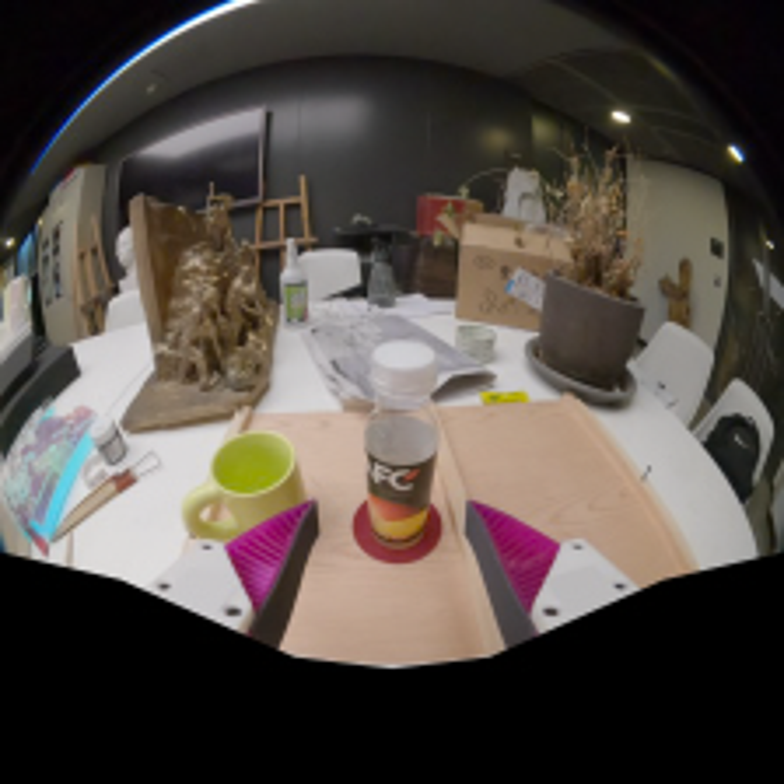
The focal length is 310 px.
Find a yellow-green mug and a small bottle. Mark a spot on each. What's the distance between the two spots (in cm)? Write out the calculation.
Yellow-green mug: pixel (253, 474), depth ≈ 27.2 cm
Small bottle: pixel (400, 435), depth ≈ 18.6 cm
Gap across the image ≈ 15.3 cm
Depth gap = 27.2 - 18.6 = 8.6 cm
Total distance = √(gap across the image² + depth gap²) = √(15.3² + 8.6²) = 17.6 cm
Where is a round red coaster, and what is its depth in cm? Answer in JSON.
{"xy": [362, 533], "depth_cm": 27.8}
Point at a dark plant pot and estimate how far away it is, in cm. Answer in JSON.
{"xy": [589, 337], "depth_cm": 45.2}
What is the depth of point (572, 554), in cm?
8.5
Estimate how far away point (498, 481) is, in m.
0.34
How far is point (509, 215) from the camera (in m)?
1.88
